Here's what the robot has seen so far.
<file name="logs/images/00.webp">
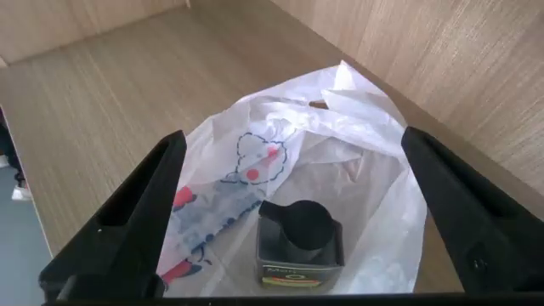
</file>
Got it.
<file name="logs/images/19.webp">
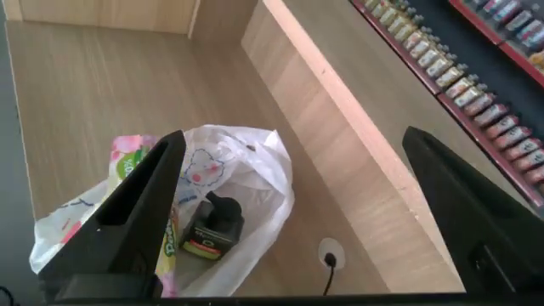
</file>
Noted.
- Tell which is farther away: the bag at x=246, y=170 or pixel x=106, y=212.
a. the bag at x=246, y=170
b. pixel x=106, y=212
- a. the bag at x=246, y=170
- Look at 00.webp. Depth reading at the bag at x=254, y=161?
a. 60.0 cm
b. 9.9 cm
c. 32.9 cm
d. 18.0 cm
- c. 32.9 cm
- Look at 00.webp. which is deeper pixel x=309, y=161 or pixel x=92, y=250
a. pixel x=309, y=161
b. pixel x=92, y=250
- a. pixel x=309, y=161
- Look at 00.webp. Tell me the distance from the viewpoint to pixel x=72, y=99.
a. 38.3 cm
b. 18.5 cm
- a. 38.3 cm
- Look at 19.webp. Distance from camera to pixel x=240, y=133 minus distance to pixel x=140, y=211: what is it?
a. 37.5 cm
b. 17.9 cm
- a. 37.5 cm
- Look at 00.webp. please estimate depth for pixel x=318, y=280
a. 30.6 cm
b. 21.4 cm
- b. 21.4 cm
